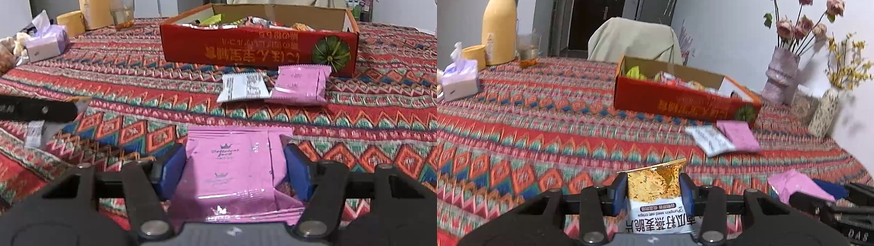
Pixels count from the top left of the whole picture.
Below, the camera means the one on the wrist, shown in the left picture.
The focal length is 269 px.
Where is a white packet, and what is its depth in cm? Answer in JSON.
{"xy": [243, 88], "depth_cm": 33.2}
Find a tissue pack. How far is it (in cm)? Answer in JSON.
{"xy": [47, 42], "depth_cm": 53.7}
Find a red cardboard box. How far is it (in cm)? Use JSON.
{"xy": [256, 50], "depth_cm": 39.9}
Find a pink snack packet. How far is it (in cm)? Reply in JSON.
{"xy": [234, 171], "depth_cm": 12.4}
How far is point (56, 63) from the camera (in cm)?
51.2
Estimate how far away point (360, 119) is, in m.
0.273
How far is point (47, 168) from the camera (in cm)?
21.3
